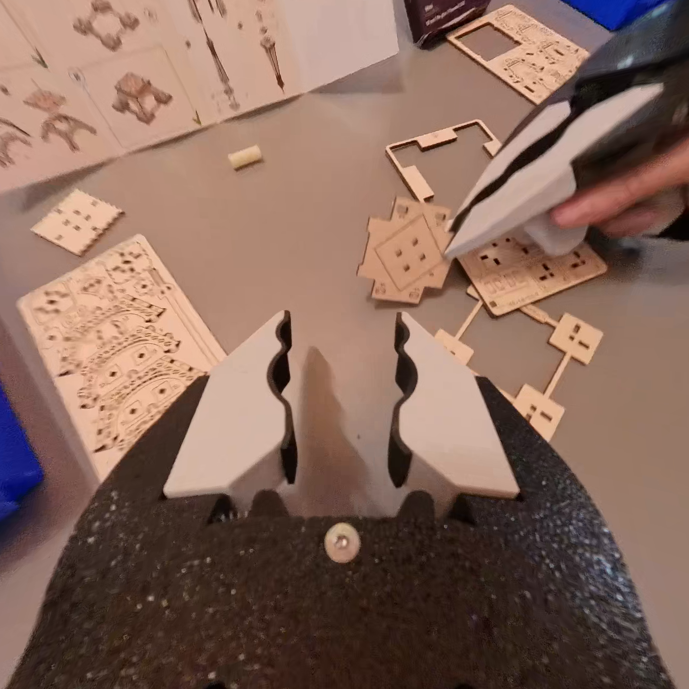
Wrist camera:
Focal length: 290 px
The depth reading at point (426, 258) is 17.5 cm.
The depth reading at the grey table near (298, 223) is 21.8 cm.
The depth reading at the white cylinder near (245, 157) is 23.2 cm.
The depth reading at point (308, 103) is 26.2 cm.
